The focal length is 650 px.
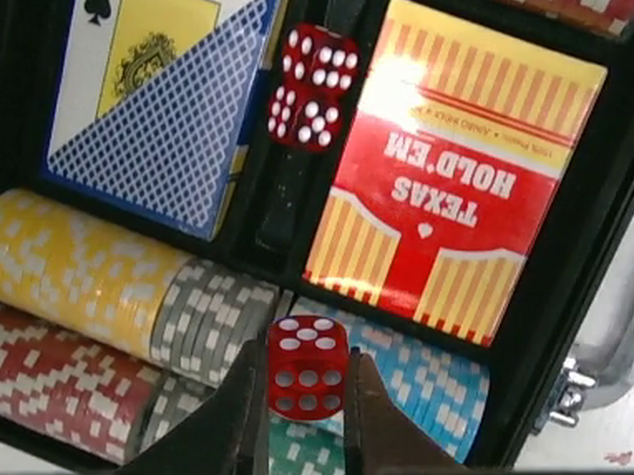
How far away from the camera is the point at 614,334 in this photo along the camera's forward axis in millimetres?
220

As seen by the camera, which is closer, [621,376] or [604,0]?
[604,0]

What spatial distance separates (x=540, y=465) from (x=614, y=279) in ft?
0.254

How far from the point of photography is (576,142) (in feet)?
0.616

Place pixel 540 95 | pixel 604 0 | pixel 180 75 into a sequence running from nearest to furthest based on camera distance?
1. pixel 604 0
2. pixel 540 95
3. pixel 180 75

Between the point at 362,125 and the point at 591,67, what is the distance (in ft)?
0.222

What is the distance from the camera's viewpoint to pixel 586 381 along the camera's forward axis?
19.7cm

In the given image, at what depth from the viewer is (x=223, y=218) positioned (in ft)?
0.726

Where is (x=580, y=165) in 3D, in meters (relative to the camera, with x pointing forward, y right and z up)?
(0.191, 0.078, 0.021)

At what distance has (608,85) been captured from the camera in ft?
0.607

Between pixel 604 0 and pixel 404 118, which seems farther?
pixel 404 118

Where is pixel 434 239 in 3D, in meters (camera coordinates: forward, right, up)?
(0.202, 0.037, -0.001)

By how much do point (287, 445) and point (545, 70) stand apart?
0.467 ft

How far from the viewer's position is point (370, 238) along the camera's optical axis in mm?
206

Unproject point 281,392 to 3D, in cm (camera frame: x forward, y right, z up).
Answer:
(14.3, -0.8, -3.4)

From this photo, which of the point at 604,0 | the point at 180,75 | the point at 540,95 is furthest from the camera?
the point at 180,75

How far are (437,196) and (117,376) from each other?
0.407 feet

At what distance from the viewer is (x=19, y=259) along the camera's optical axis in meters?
0.214

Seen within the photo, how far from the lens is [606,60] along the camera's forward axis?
0.183m

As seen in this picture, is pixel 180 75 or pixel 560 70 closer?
pixel 560 70

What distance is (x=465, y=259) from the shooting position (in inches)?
7.89

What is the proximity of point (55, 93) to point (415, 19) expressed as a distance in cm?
11.9

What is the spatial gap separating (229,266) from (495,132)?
0.316ft
